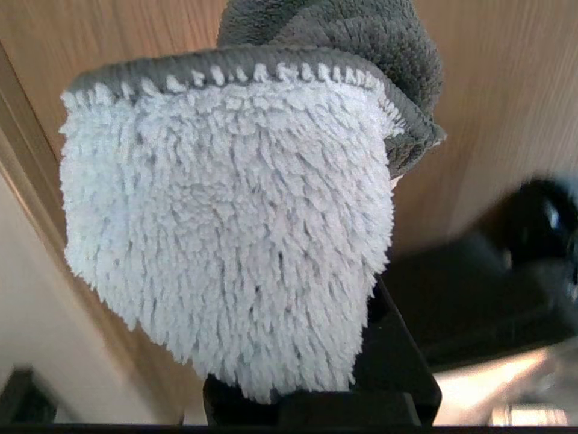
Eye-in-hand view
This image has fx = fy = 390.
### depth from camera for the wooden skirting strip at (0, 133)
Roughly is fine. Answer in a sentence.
I'd estimate 36 cm.

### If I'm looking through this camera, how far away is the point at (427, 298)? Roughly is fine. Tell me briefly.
About 43 cm.

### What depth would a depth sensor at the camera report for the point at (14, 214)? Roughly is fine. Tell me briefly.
Roughly 40 cm from the viewpoint.

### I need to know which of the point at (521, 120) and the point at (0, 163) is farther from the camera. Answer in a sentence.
The point at (521, 120) is the more distant one.

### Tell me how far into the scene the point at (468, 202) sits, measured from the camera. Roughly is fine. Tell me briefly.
54 cm from the camera.

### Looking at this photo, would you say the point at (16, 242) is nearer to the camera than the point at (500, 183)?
yes

